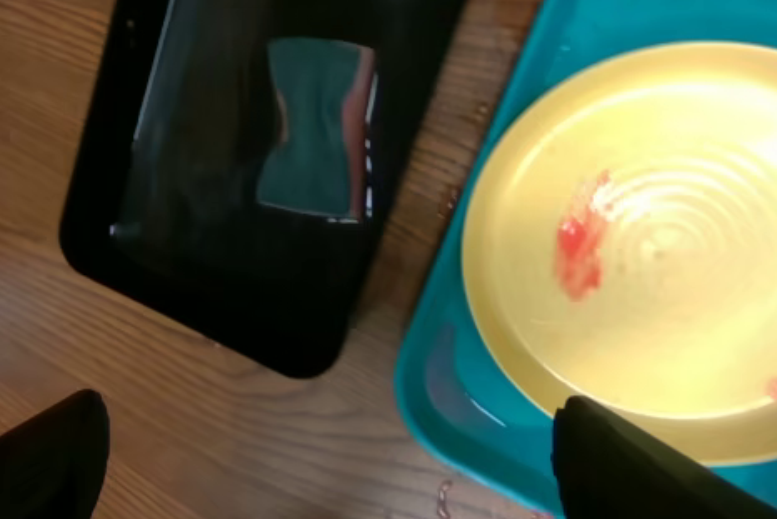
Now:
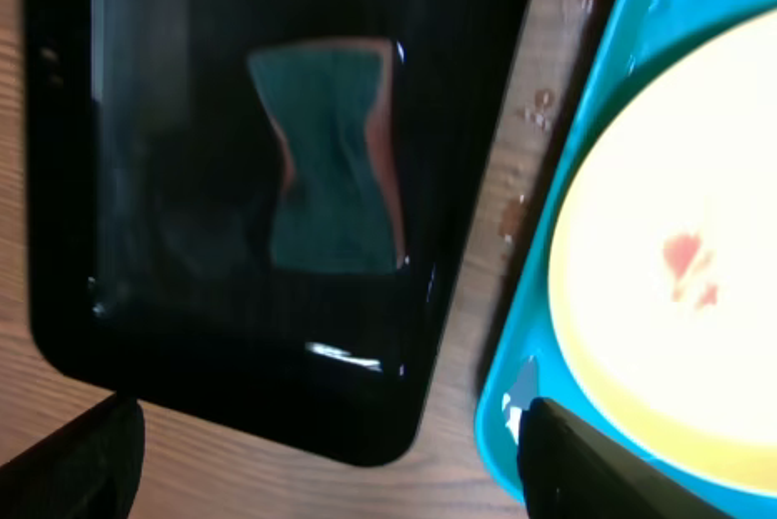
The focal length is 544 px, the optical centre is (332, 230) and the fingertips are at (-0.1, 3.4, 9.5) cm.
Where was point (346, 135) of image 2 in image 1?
[327, 107]
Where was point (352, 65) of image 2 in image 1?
[340, 57]
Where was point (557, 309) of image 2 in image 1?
[468, 271]
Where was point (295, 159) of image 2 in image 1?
[289, 120]
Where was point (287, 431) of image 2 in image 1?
[240, 342]
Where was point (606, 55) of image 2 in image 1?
[521, 79]
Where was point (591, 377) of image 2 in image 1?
[493, 336]
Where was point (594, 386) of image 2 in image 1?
[495, 344]
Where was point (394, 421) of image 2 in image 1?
[323, 339]
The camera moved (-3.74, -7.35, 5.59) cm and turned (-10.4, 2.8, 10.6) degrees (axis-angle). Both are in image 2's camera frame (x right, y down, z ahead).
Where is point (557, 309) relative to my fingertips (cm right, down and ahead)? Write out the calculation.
Match in image 1: (468, 271)
Lens distortion: small
With the camera's turn undone = (468, 271) rotated by (10.4, -2.8, -10.6) degrees = (437, 149)
Shift in y = 149 - 309 = -160 px
Pixels from centre = 149 - 230 = -81 px
Depth = (focal length * move down - pixels from centre * move ahead) / shift = (544 * (-7.35) - (-81) * 5.59) / (-160) = (-3998.4 - (-452.79)) / (-160) = -3545.61 / (-160) = 22.2 cm
Right of the camera = (x - centre x) * depth / focal length = (557 - 332) * 22.2 / 544 = 9.2 cm
Down from the camera = (y - centre y) * depth / focal length = (309 - 230) * 22.2 / 544 = 3.2 cm
Offset = (right, down, depth) - fingertips = (9.2, 3.2, 22.2) - (-0.1, 3.4, 9.5) = (9.3, -0.2, 12.7) cm
Between the fingers? no
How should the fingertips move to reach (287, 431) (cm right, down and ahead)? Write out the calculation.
Match in image 1: (240, 342)
Lens distortion: small
With the camera's turn undone = (240, 342) rotated by (10.4, -2.8, -10.6) degrees = (228, 260)
Shift in y = 260 - 431 = -171 px
Pixels from centre = 260 - 230 = 30 px
Depth = (focal length * move down - pixels from centre * move ahead) / shift = (544 * (-7.35) - 30 * 5.59) / (-171) = (-3998.4 - 167.7) / (-171) = -4166.1 / (-171) = 24.4 cm
Right of the camera = (x - centre x) * depth / focal length = (287 - 332) * 24.4 / 544 = -2.0 cm
Down from the camera = (y - centre y) * depth / focal length = (431 - 230) * 24.4 / 544 = 9.0 cm
Offset = (right, down, depth) - fingertips = (-2.0, 9.0, 24.4) - (-0.1, 3.4, 9.5) = (-1.9, 5.6, 14.9) cm
Between the fingers? no
